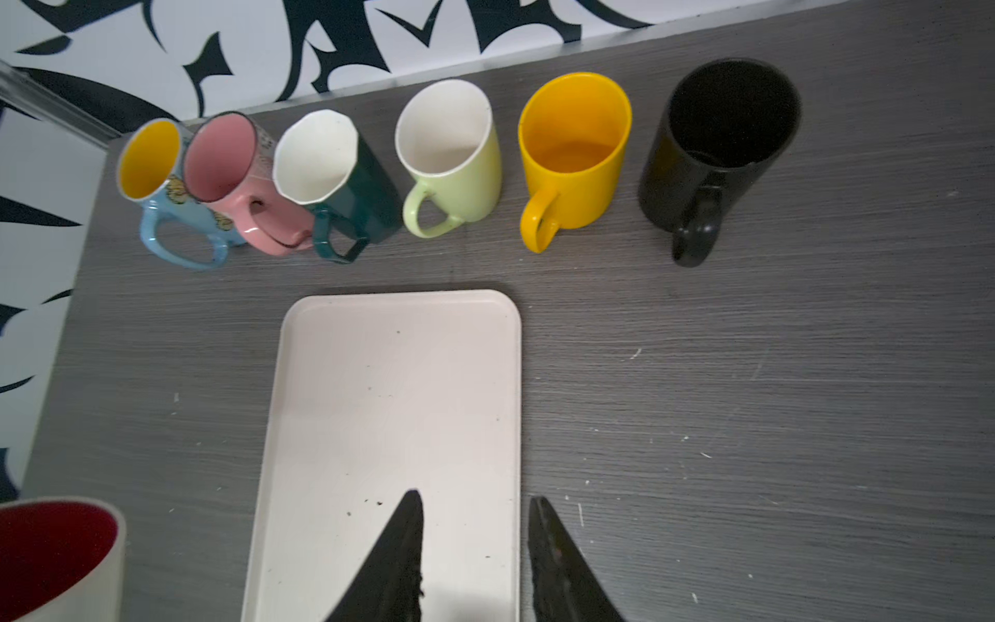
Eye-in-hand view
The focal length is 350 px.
Q1. As the image shows it, is the handle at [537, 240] left or right of the black mug at [713, 96]?
A1. left

Q2. In the robot's view, is the yellow mug at [575, 124] wider than 100 millimeters?
A2. no

Q3. Tell me whether the handle needs to go down or up in the image to reach the yellow mug at [575, 124].
A3. up

